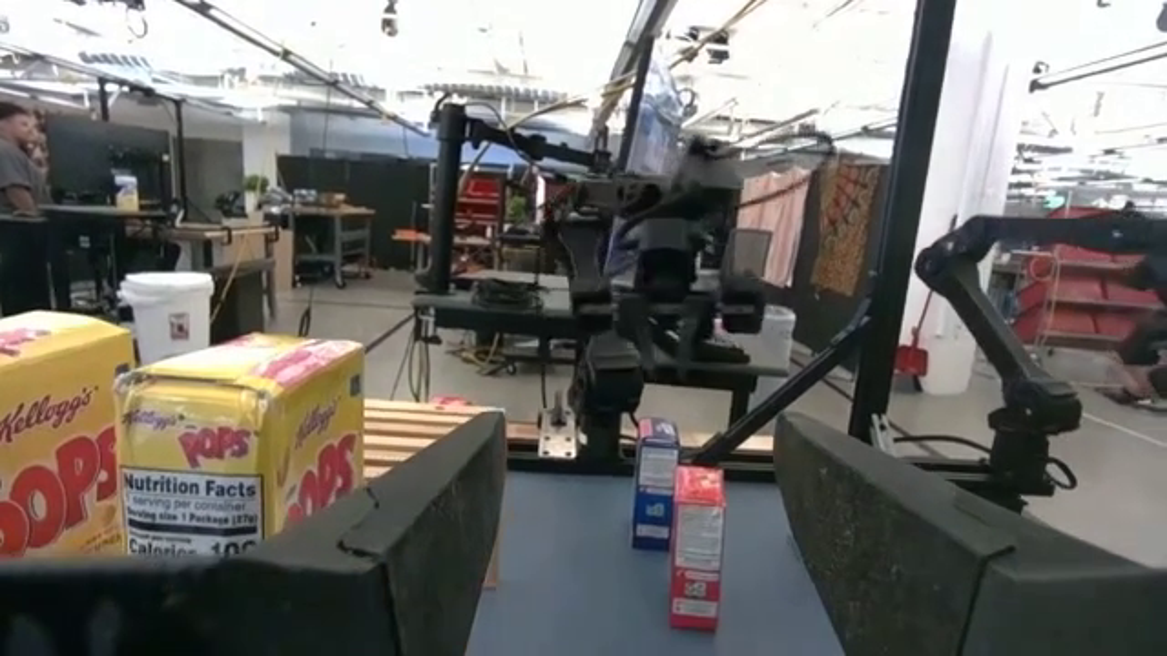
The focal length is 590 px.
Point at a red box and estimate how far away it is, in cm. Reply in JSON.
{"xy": [699, 502], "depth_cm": 47.4}
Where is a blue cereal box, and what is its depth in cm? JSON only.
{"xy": [659, 443], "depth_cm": 59.0}
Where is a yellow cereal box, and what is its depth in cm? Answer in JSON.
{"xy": [241, 412], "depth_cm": 14.7}
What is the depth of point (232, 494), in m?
0.148
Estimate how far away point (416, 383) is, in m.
1.412
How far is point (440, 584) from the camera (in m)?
0.073
